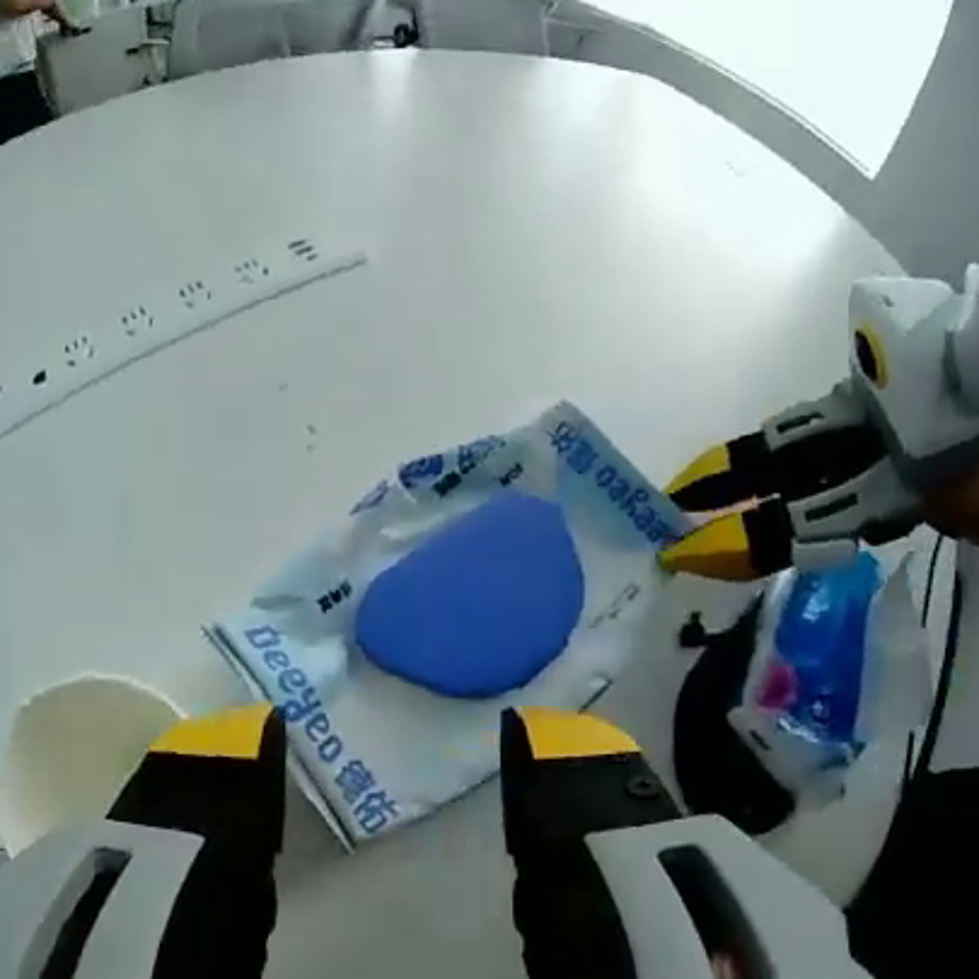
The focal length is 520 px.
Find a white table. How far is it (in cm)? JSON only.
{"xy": [465, 170], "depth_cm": 45.0}
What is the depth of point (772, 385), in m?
0.348
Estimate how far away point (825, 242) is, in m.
0.608
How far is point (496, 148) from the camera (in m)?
0.494
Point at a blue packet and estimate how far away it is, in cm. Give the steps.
Position in the image: (455, 605)
Edges: (423, 535), (538, 673)
Apparent size = √((538 - 423)² + (673 - 535)²) = 180 px
Real size ≈ 7.9 cm
Depth = focal length · real size / apparent size = 520 · 7.9 / 180 = 22.8 cm
